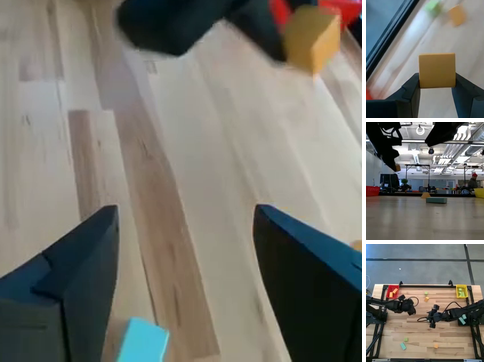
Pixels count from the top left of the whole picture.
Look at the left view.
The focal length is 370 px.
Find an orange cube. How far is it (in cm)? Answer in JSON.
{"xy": [313, 39], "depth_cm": 21.7}
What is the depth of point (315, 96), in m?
0.441
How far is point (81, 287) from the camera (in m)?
0.069
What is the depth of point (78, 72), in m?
0.386
